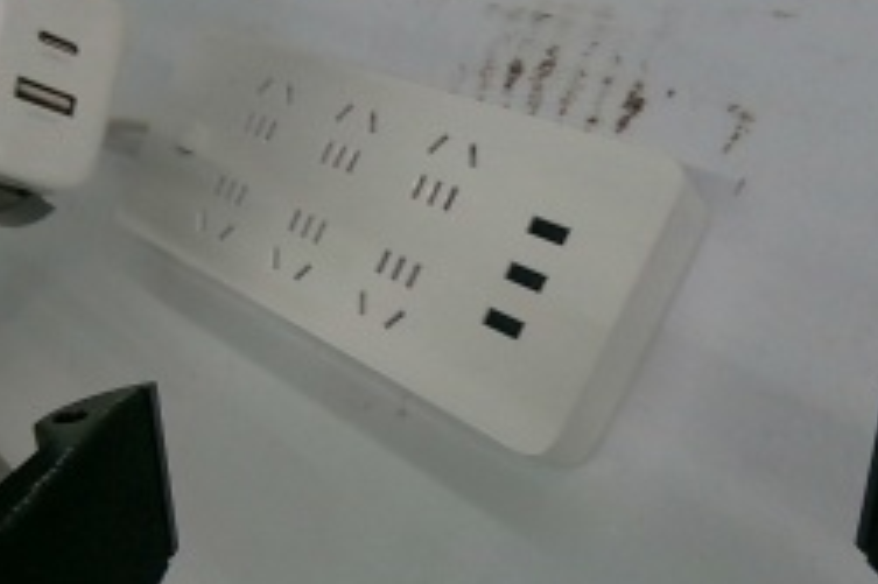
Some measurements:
If the gripper ignored the item closer to the image's top edge, which of the charger or the power strip would it pick? The power strip.
If a level laser beam moves upward across the image from its bottom, which of the charger or the power strip does it cross first? The power strip.
Would someone who claims the charger lies right of the image centre be mistaken? Yes.
If this photo were mirrored left-to-right, would the power strip appear on the right or left of the charger? Left.
